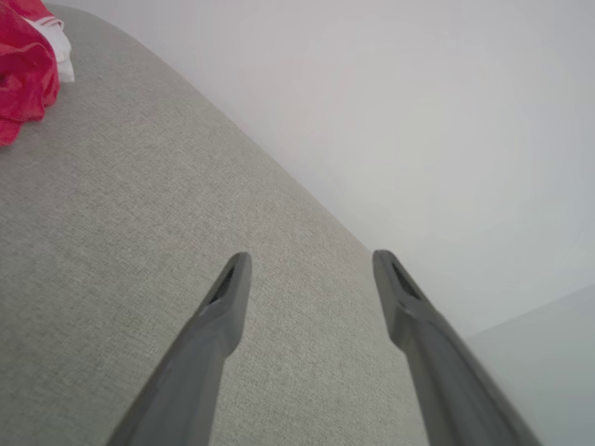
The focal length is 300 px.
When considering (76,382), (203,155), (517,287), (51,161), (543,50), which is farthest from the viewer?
(517,287)

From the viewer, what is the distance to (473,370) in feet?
0.191

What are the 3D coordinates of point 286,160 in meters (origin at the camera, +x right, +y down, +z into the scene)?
(-0.020, -0.123, 0.607)

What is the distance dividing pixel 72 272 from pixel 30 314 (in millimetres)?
30

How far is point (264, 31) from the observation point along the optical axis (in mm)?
500

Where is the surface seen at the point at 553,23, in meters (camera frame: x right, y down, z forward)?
(0.397, -0.313, 0.441)

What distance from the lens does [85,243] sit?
7.46 inches

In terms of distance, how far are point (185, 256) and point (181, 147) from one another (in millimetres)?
129

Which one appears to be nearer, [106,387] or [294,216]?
[106,387]

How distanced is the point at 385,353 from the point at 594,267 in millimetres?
701

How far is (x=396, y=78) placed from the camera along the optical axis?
509 millimetres

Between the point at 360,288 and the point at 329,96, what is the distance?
0.346 meters

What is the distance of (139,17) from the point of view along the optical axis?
51.5 centimetres

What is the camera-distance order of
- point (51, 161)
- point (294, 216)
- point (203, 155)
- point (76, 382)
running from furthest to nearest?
point (294, 216)
point (203, 155)
point (51, 161)
point (76, 382)

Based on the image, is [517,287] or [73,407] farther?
[517,287]

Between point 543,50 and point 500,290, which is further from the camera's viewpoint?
point 500,290

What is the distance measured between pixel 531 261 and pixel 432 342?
0.797 metres

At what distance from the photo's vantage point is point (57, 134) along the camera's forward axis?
0.738 feet

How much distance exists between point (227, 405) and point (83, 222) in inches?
5.79

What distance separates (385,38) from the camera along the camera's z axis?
48.2cm

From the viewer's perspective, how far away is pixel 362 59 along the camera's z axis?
0.502 m

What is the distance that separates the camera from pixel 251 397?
199 mm

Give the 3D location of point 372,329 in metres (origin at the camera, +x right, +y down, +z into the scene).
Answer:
(0.086, 0.121, 0.334)
